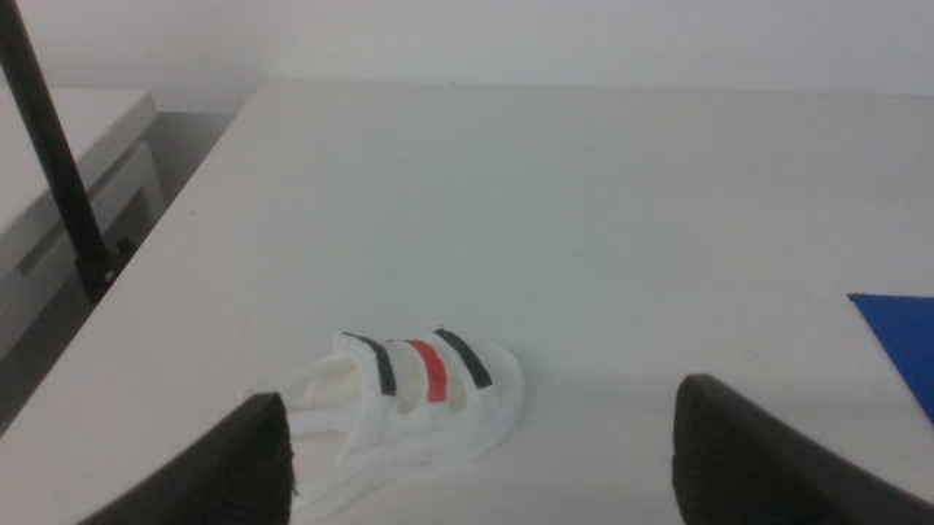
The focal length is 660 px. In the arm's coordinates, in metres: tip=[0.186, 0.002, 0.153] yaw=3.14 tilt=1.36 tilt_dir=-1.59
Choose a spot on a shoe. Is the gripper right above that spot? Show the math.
Shoe: at (416, 401)
Spot straight below the gripper: below the picture
Error right in the picture ≈ -0.021 m
Error up in the picture ≈ 0.103 m
Picture right, in the arm's axes = (cos(yaw), sin(yaw)) = (cos(3.14), sin(3.14)) = (-1.000, 0.002)
Picture up, in the arm's axes = (-sin(yaw), cos(yaw)) = (-0.002, -1.000)
Move = error right × picture right + error up × picture up = -0.021 × (-1.000, 0.002) + 0.103 × (-0.002, -1.000) = (0.021, -0.103) m
Goal = tip + move = (0.186, 0.002) + (0.021, -0.103) = (0.207, -0.101) m
Length of the move = √(0.021² + (-0.103)²) = 0.105 m
Lined up (within 0.02 m)? 0.105 ≥ 0.02, so no
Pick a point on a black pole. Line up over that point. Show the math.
Black pole: at (57, 152)
Spot straight below the gripper: below the picture
Error right in the picture ≈ -0.256 m
Error up in the picture ≈ 0.313 m
Picture right, in the arm's axes = (cos(yaw), sin(yaw)) = (cos(3.14), sin(3.14)) = (-1.000, 0.002)
Picture up, in the arm's axes = (-sin(yaw), cos(yaw)) = (-0.002, -1.000)
Move = error right × picture right + error up × picture up = -0.256 × (-1.000, 0.002) + 0.313 × (-0.002, -1.000) = (0.255, -0.314) m
Goal = tip + move = (0.186, 0.002) + (0.255, -0.314) = (0.441, -0.312) m
Length of the move = √(0.255² + (-0.314)²) = 0.405 m
Lined up already (within 0.02 m)? 0.405 ≥ 0.02, so no
